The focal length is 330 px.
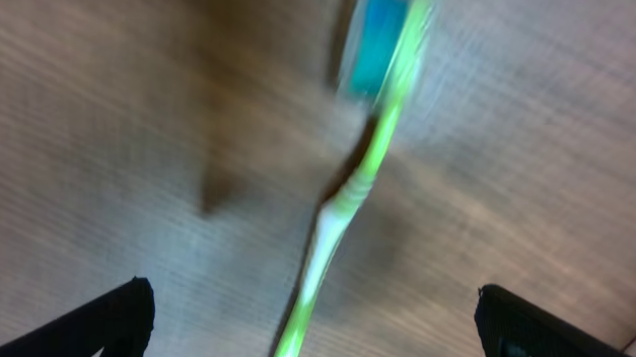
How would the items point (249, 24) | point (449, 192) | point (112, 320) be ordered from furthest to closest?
point (449, 192), point (249, 24), point (112, 320)

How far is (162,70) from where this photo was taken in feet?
0.338

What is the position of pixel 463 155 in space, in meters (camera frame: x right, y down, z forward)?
(0.052, -0.008, 0.119)

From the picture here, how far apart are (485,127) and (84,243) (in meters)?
0.152

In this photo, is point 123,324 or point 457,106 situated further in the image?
point 457,106

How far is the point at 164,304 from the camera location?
0.132 metres

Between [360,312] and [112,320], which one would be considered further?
[360,312]

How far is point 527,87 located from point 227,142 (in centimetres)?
10.4

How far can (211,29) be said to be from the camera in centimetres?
10.0

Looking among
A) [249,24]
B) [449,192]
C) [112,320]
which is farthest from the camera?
[449,192]

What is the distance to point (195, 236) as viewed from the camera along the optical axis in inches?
4.83

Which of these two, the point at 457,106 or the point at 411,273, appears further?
the point at 411,273

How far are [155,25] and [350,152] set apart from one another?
73mm

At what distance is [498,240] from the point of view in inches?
5.20

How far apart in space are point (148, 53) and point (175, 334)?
0.363 feet

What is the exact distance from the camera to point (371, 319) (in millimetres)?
141

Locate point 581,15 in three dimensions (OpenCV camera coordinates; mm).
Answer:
(85, -53, 105)

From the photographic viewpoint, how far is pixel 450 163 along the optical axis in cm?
12.0

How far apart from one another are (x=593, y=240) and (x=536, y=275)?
0.087ft

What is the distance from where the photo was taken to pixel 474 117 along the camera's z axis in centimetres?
11.4

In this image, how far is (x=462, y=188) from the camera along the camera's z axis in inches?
4.85

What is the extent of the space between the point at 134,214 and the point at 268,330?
72 millimetres

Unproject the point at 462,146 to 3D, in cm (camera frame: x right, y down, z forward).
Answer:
(5.2, -1.1, 11.8)
